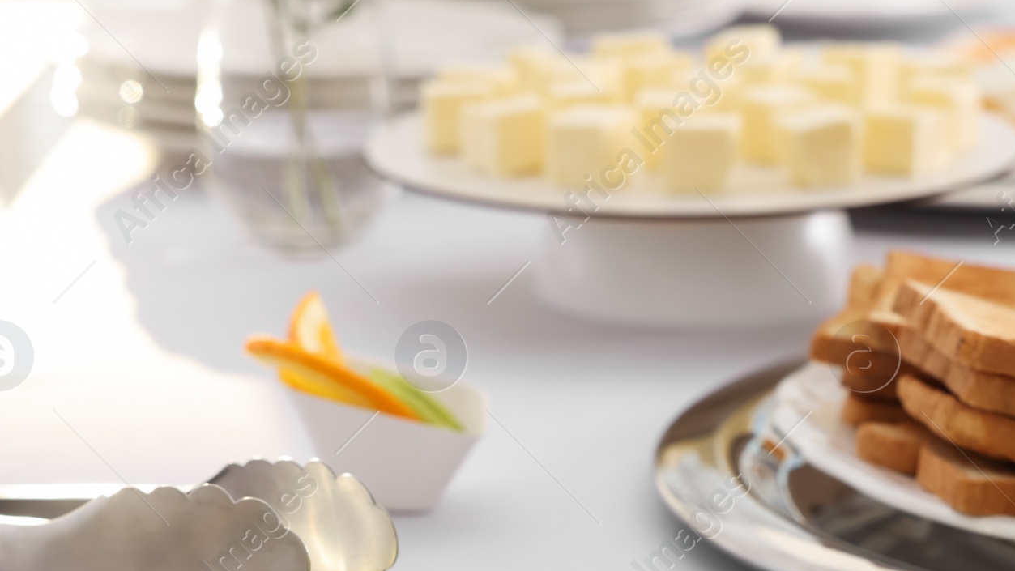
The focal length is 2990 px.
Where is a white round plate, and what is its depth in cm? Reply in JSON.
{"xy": [641, 197], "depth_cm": 133.3}
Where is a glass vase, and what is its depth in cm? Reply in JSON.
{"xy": [296, 58], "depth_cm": 140.7}
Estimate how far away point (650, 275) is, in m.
1.37
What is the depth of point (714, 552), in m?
1.13
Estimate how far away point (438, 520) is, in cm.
117.4
